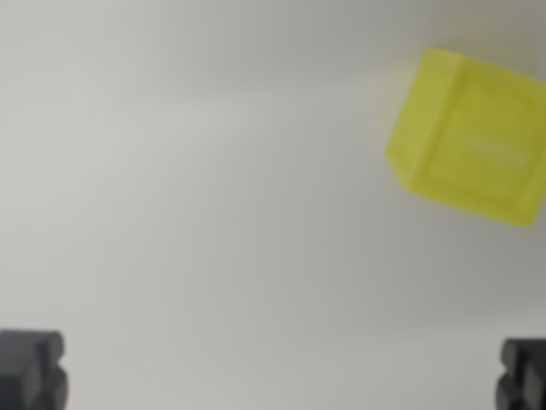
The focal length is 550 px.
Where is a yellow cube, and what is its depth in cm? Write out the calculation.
Position in the image: (483, 135)
Edge pixels: (458, 206), (508, 70)
Span in the image = √((508 − 458)² + (206 − 70)²) = 145 px
Actual span ≈ 5.3 cm
Distance from the camera = focal length × actual span / span in the image = 550 × 5.3 / 145 = 20.1 cm
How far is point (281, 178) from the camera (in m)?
0.269
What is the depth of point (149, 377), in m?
0.303
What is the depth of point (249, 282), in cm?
28.6
